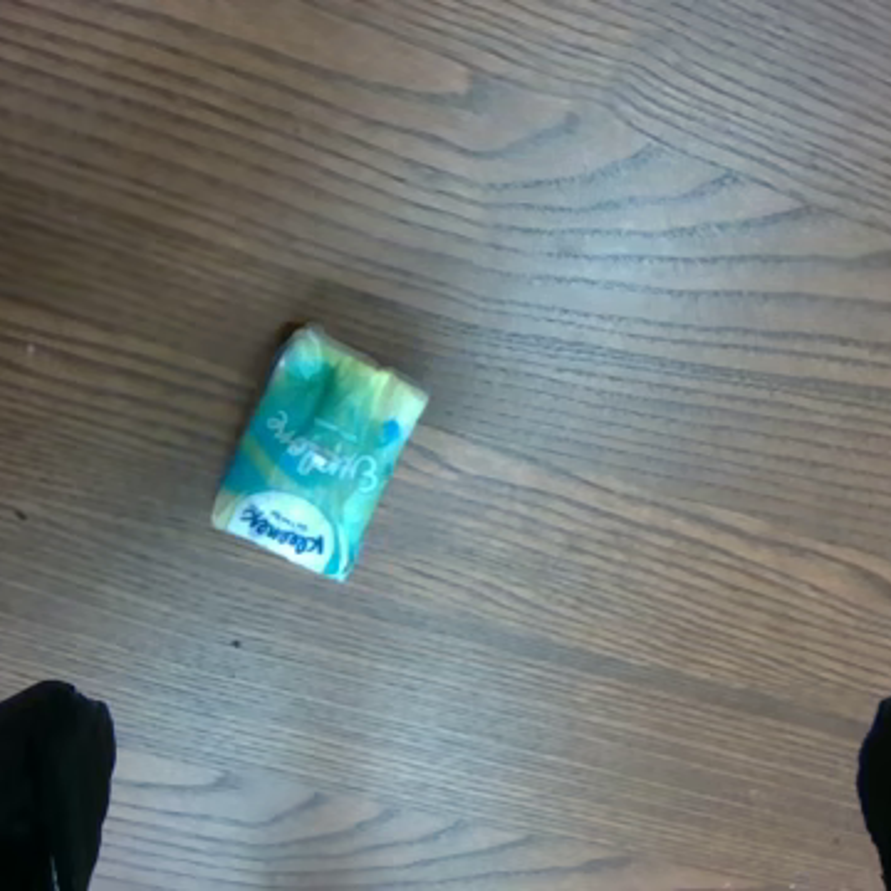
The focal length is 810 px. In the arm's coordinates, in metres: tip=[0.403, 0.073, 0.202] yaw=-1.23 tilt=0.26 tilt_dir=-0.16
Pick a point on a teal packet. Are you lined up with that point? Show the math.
Teal packet: at (337, 412)
Going straight down, the gripper lands at: (406, 426)
Gap right in the image: about -0.023 m
Gap up in the image: about 0.005 m
Image right, in the arm's axes = (cos(yaw), sin(yaw)) = (cos(-1.23), sin(-1.23)) = (0.334, -0.942)
Image up, in the arm's axes = (-sin(yaw), cos(yaw)) = (0.942, 0.334)
Move = gap right * image right + gap up * image up = -0.023 * (0.334, -0.942) + 0.005 * (0.942, 0.334) = (-0.003, 0.023) m
Target = tip + move = (0.403, 0.073) + (-0.003, 0.023) = (0.400, 0.096) m
Distance to move = sqrt((-0.003)^2 + 0.023^2) = 0.023 m
Lined up (within 0.02 m)? 0.023 >= 0.02, so no
